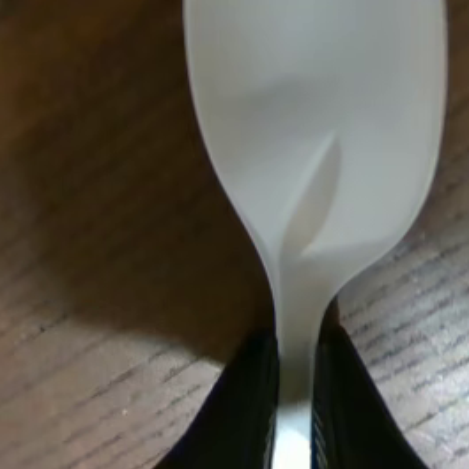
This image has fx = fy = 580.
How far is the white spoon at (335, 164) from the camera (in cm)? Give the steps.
Actual size ≈ 3.2 cm
Opposite edges: (215, 164), (434, 164)
Size in the image = 434 − 215 = 219 px
Distance = focal length × actual size ÷ size in the image = 580 × 3.2 ÷ 219 = 8.5 cm
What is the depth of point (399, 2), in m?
0.078
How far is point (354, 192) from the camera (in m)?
0.086
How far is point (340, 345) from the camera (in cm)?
8.7
